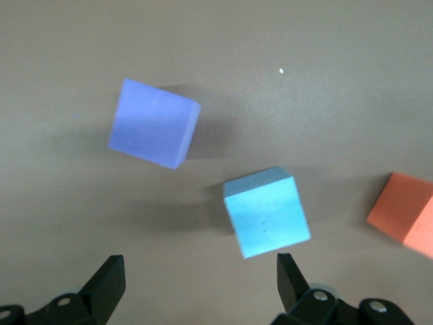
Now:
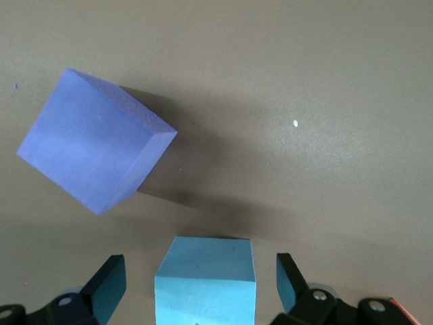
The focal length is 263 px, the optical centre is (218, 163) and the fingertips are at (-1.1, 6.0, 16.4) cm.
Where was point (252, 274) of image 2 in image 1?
[288, 175]
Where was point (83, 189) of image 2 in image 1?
[159, 154]
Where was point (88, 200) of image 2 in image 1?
[164, 161]
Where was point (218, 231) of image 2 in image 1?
[253, 168]
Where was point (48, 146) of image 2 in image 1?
[127, 135]
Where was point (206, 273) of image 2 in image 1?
[257, 186]
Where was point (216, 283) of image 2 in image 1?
[267, 187]
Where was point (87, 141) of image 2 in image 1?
[152, 121]
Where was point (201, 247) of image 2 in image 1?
[245, 180]
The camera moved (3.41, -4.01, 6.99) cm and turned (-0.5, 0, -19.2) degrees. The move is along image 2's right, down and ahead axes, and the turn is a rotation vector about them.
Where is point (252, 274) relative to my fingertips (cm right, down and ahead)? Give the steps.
Match in image 1: (288, 175)
Lens distortion: small
Corrected for the turn = (288, 175) rotated by (0.5, 0, 19.2) degrees = (280, 195)
Parallax in y = 195 - 274 = -79 px
Pixels from centre = 195 - 163 = 32 px
Depth = (focal length * move down - pixels from centre * move ahead) / parallax = (263 * (-4.01) - 32 * 6.99) / (-79) = (-1054.63 - 223.68) / (-79) = -1278.31 / (-79) = 16.2 cm
Right of the camera = (x - centre x) * depth / focal length = (252 - 218) * 16.2 / 263 = 2.1 cm
Down from the camera = (y - centre y) * depth / focal length = (274 - 163) * 16.2 / 263 = 6.8 cm
From the fingertips = (right, down, depth) - fingertips = (2.1, 6.8, 16.2) - (-1.1, 6.0, 16.4) = (3.2, 0.8, -0.2) cm
Between the fingers? maybe
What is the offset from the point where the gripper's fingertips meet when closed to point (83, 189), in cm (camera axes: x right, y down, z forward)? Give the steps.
Match in image 1: (159, 154)
Lens distortion: small
Corrected for the turn = (159, 154) rotated by (0.5, 0, 19.2) degrees = (166, 133)
Parallax in x = 166 - 83 = 83 px
Pixels from centre = 166 - 218 = -52 px
Depth = (focal length * move right - pixels from centre * move ahead) / parallax = (263 * 3.41 - (-52) * 6.99) / 83 = (896.83 - (-363.48)) / 83 = 1260.31 / 83 = 15.2 cm
Right of the camera = (x - centre x) * depth / focal length = (83 - 218) * 15.2 / 263 = -7.8 cm
Down from the camera = (y - centre y) * depth / focal length = (189 - 163) * 15.2 / 263 = 1.5 cm
From the fingertips = (right, down, depth) - fingertips = (-7.8, 1.5, 15.2) - (-1.1, 6.0, 16.4) = (-6.7, -4.5, -1.2) cm
Between the fingers? no
